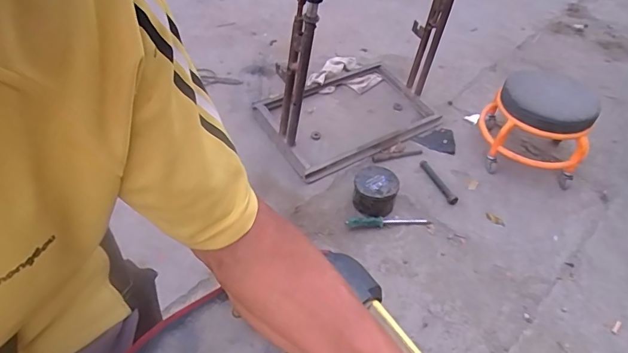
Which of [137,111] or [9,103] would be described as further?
[137,111]

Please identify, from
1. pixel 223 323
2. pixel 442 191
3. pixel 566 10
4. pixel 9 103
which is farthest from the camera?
pixel 566 10

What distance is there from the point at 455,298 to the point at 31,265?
98.1 cm

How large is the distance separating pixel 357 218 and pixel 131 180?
932 millimetres

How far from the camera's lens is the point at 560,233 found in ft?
3.959

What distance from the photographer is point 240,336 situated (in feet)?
1.333

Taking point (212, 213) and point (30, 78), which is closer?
point (30, 78)

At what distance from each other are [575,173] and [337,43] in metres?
0.948

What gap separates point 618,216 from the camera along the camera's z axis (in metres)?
1.245

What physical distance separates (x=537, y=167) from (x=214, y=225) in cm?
117.4

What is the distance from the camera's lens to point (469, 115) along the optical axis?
1519 mm

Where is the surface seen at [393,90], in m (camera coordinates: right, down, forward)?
(0.279, -0.300, 1.543)

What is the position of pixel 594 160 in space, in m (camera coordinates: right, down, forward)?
(0.896, -0.053, 1.410)

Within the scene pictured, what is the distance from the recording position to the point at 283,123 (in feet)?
4.312

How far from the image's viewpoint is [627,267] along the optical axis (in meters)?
1.137

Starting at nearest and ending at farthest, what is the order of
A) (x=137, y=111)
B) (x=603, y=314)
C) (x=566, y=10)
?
1. (x=137, y=111)
2. (x=603, y=314)
3. (x=566, y=10)

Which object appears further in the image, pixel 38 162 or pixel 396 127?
pixel 396 127

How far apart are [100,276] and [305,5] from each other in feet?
2.513

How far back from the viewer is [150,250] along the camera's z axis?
3.549 feet

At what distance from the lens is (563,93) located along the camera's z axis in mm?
1233

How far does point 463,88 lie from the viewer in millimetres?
1628

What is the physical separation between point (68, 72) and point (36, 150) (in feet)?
0.164

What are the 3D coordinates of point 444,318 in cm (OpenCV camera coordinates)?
(31.1, 34.0, 105.8)
